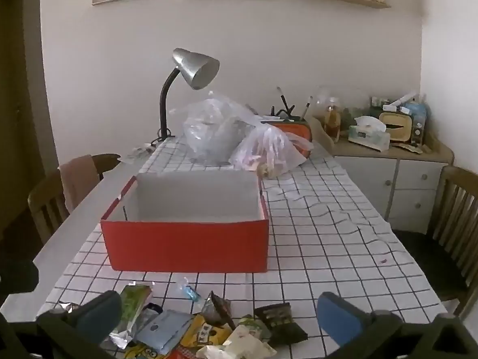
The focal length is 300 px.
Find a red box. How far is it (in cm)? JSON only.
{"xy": [169, 239], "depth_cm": 48.7}
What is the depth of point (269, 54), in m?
1.17
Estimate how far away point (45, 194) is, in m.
0.92
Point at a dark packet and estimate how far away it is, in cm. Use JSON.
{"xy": [277, 316], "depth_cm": 39.6}
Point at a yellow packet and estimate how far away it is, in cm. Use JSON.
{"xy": [201, 334], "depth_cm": 38.1}
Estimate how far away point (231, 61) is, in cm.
119.1
